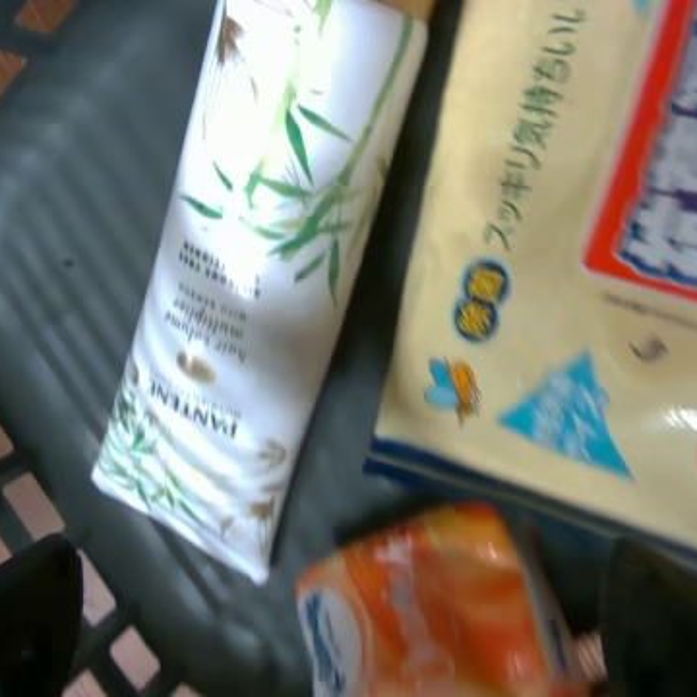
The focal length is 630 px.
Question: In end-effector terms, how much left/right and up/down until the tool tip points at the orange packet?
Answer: right 1.1 inches and down 2.8 inches

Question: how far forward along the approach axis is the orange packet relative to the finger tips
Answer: 2.1 inches

